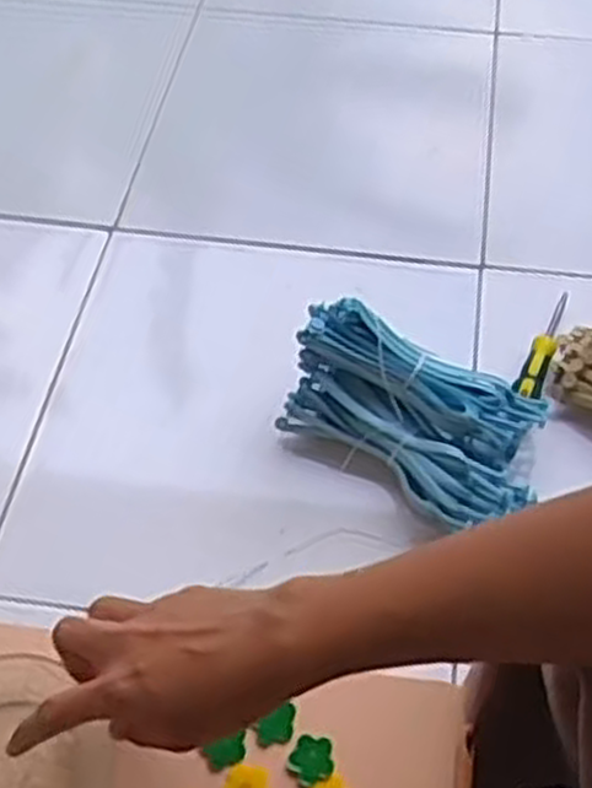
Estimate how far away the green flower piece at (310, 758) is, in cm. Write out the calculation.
Endpoints: (305, 734), (305, 787)
Actual span ≈ 2.7 cm
Span in the image = 787 − 734 = 53 px
Focal length ≈ 950 px
Depth = focal length × actual span ÷ span in the image = 950 × 2.7 ÷ 53 = 48.4 cm
